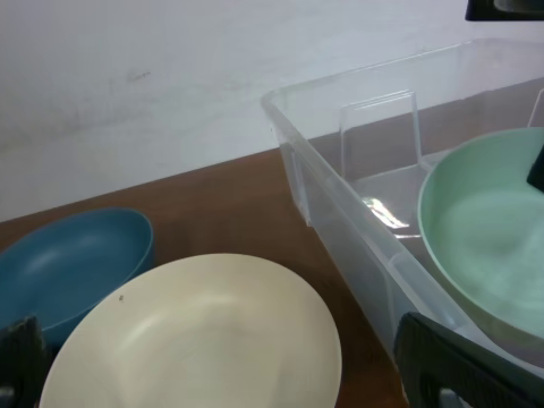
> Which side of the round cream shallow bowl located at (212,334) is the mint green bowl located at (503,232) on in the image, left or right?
right
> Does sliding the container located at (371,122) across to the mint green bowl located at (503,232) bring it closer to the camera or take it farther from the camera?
closer
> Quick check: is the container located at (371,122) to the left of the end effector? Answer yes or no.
no
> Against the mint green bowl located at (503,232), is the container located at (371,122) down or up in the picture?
up
